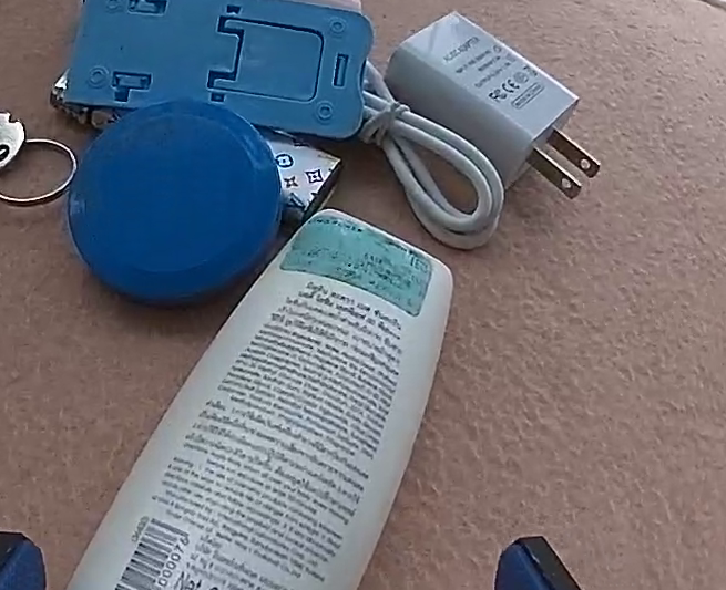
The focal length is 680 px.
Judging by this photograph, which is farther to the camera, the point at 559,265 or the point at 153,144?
the point at 559,265

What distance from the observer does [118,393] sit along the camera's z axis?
0.14 m

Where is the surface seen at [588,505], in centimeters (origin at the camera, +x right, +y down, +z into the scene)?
(5.4, 4.8, 15.1)

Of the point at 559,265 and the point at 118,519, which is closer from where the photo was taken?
the point at 118,519

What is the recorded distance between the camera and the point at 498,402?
15.9 centimetres

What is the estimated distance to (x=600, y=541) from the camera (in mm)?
147

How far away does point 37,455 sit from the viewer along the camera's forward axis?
0.422 feet

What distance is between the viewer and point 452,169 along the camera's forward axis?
18.2 cm

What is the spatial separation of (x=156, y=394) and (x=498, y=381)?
7.9 centimetres

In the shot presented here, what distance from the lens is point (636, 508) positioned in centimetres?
15.3

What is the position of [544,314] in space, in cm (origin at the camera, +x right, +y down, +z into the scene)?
(4.7, 0.5, 17.4)

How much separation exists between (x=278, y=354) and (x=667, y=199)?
148 mm

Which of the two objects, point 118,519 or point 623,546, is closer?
point 118,519

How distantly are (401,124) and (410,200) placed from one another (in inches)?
0.80

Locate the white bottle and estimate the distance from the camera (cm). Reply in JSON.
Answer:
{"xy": [253, 476], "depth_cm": 11.2}

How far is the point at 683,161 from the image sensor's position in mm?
220

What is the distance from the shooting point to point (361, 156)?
0.608 ft

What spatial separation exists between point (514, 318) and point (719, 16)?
235mm
